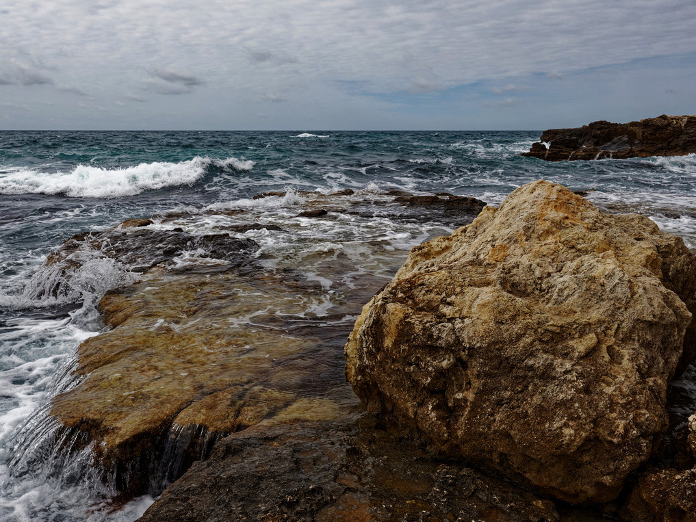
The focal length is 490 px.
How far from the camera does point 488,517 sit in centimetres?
229

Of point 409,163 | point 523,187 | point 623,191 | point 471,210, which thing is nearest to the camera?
point 523,187

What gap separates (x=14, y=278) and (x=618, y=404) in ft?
27.0

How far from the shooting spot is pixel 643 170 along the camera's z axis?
2629 centimetres

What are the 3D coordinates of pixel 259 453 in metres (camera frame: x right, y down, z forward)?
(-0.51, 1.10, 2.80)

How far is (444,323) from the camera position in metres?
2.70

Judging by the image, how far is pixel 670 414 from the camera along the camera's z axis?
301 centimetres

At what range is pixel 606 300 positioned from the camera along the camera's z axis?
107 inches

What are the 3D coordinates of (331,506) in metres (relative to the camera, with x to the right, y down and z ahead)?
(-0.08, 1.16, 2.33)

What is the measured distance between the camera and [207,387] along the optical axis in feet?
12.1

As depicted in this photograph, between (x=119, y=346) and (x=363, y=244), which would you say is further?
(x=363, y=244)

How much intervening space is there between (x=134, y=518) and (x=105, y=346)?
1.96 m

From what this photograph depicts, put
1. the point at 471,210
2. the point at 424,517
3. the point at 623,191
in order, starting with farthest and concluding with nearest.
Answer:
the point at 623,191 → the point at 471,210 → the point at 424,517

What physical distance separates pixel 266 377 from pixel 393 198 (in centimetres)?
1102

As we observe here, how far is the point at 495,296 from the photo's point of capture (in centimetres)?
273

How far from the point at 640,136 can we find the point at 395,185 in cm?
2617

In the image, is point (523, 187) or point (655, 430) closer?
point (655, 430)

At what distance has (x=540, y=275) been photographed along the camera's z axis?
301cm

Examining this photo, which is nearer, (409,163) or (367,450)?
(367,450)

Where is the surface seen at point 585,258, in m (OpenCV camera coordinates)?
(1.42, -0.02, 3.01)

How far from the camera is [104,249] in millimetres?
7968

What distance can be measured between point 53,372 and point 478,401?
13.6ft

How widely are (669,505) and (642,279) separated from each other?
1.16m
